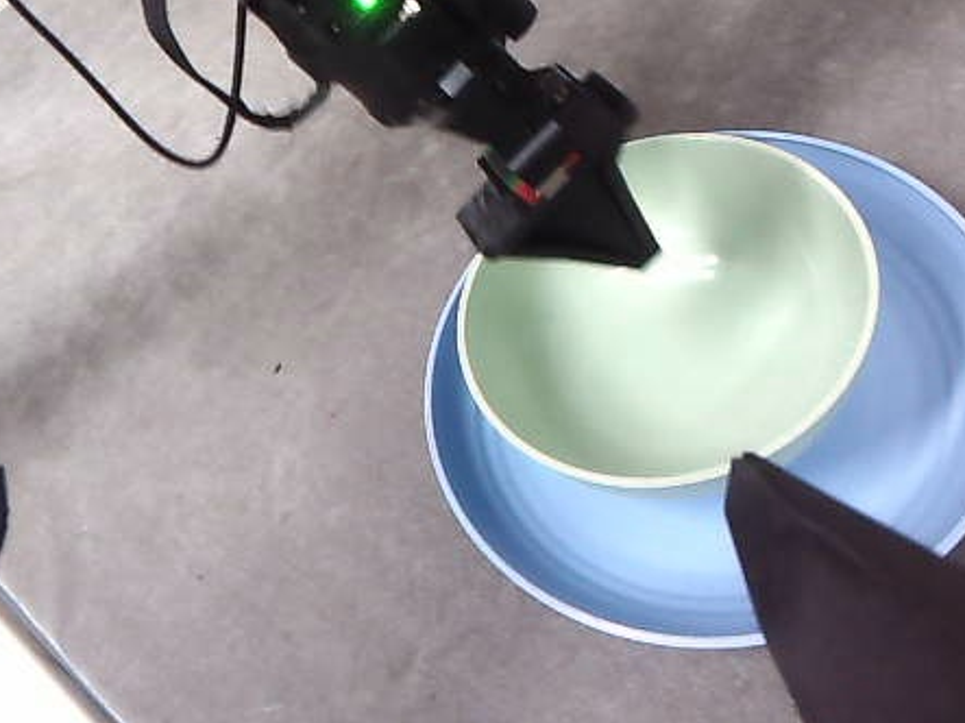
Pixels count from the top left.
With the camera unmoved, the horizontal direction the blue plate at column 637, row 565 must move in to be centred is left.
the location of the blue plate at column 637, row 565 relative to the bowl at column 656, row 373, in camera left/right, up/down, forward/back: 0.017 meters to the left, 0.060 meters down and 0.034 meters back
